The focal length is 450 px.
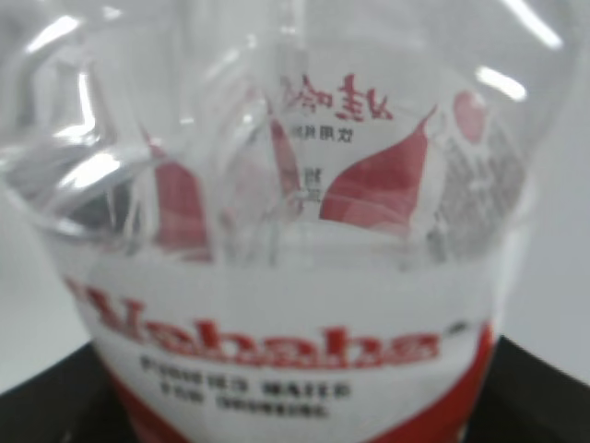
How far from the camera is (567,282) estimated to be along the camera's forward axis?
0.34m

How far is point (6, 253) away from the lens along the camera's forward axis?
0.917ft

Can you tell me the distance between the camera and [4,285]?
0.28m

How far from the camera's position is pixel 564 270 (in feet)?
1.11

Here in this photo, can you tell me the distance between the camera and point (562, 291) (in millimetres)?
335

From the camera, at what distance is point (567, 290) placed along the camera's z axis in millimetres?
336

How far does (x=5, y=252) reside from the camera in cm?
27.9

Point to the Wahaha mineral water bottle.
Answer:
(295, 277)
